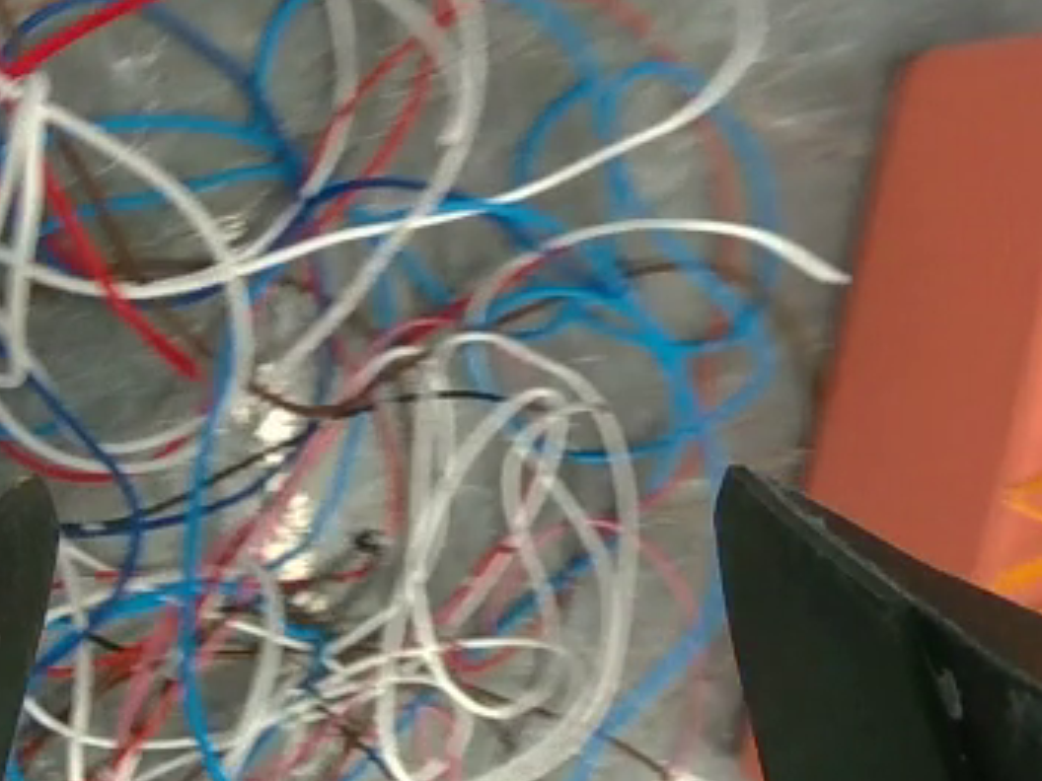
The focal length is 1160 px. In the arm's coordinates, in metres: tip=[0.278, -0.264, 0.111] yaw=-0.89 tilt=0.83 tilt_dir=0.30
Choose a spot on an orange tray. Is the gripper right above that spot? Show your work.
Orange tray: pixel (960, 394)
Going straight down, the gripper lands at: (213, 404)
Offset right in the image ~ 0.159 m
Offset up in the image ~ -0.002 m
Image right, in the arm's axes = (cos(yaw), sin(yaw)) = (cos(-0.89), sin(-0.89)) = (0.629, -0.777)
Image up, in the arm's axes = (-sin(yaw), cos(yaw)) = (0.777, 0.629)
Move = offset right * image right + offset up * image up = 0.159 * (0.629, -0.777) + (-0.002) * (0.777, 0.629) = (0.098, -0.125) m
Goal = tip + move = (0.278, -0.264) + (0.098, -0.125) = (0.376, -0.389) m
Distance to move = sqrt(0.098**2 + (-0.125)**2) = 0.159 m
Lined up (within 0.02 m)? 0.159 >= 0.02, so no
